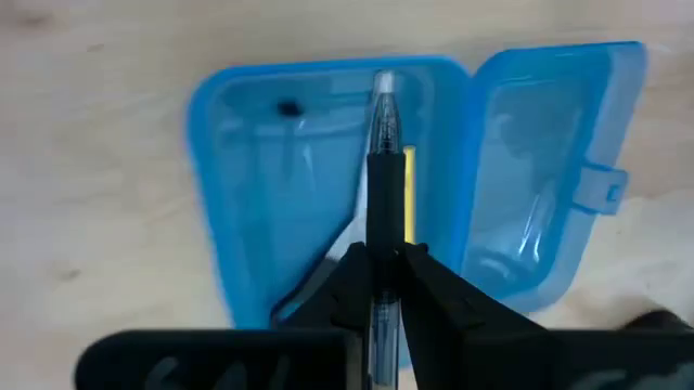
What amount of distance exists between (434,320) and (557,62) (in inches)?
9.03

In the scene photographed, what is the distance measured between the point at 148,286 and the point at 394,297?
169 millimetres

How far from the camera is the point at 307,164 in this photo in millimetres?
202

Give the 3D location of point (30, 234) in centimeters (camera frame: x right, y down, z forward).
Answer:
(-15.7, 1.9, 17.2)

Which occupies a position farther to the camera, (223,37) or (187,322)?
(187,322)

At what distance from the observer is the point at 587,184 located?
0.288m

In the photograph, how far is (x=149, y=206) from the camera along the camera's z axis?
7.23 inches

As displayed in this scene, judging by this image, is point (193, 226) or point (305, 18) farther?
point (193, 226)

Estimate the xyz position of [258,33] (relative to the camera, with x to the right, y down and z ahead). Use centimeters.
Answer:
(-4.3, -7.7, 16.5)

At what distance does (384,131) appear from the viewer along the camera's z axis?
10.1 centimetres

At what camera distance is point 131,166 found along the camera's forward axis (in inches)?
6.80

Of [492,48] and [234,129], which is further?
[492,48]

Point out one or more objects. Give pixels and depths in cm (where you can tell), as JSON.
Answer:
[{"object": "dark pen", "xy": [382, 184], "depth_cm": 9.9}, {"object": "yellow pencil", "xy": [411, 206]}]

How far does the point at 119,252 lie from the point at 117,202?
3.1cm

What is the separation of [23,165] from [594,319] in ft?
1.679

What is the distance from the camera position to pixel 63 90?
0.151 meters

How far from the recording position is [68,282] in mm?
188

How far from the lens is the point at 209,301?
220 mm
